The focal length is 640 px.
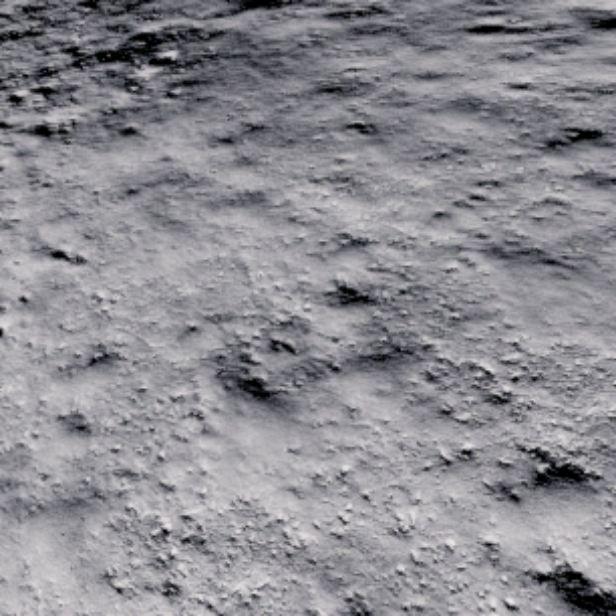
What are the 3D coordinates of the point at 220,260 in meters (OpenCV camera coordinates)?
(-1.46, -0.81, 10.46)

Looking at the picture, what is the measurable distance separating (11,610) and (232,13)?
14.9 m

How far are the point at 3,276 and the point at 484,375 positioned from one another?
27.5 feet

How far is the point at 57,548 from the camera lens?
25.3 ft

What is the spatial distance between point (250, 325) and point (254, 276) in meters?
0.96

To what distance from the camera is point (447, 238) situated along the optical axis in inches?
387

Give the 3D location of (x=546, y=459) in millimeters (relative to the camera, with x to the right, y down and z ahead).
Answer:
(2364, 1450, 7520)

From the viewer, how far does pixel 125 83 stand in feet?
51.2

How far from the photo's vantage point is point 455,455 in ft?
25.2

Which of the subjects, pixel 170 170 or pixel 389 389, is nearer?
pixel 389 389

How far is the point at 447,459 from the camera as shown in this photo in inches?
302

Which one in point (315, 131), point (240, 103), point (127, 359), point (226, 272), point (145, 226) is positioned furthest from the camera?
point (240, 103)

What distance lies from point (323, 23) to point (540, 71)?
5588 millimetres

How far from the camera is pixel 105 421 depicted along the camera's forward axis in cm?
879

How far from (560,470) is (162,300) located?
18.8 feet

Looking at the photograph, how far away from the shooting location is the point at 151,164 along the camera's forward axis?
42.1ft

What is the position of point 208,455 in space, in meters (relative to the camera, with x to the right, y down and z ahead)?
(-1.26, 1.71, 8.18)

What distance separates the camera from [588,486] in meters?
7.30

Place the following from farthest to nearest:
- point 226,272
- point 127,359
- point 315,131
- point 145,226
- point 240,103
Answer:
point 240,103
point 315,131
point 145,226
point 226,272
point 127,359

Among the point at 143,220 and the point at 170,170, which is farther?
the point at 170,170

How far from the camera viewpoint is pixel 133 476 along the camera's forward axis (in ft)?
26.8

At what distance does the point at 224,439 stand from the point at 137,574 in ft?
5.67
